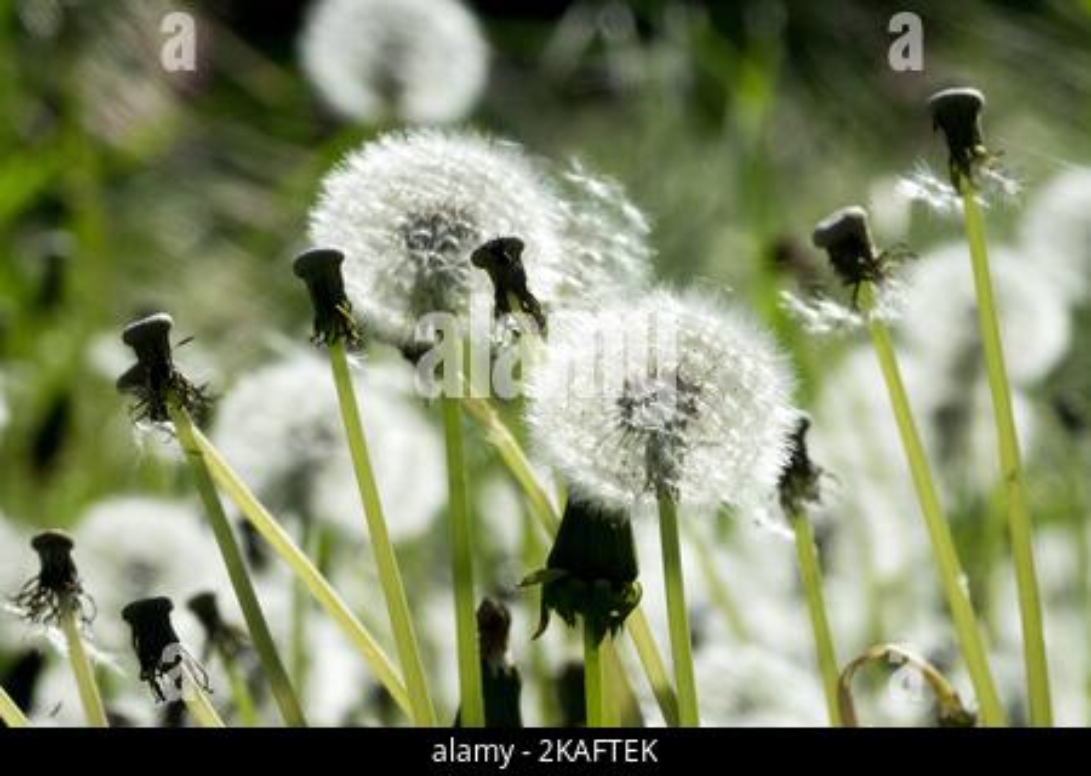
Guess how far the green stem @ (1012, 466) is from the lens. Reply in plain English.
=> Looks like 61.5 centimetres.
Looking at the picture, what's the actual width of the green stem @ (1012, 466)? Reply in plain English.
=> About 0.3 centimetres across.
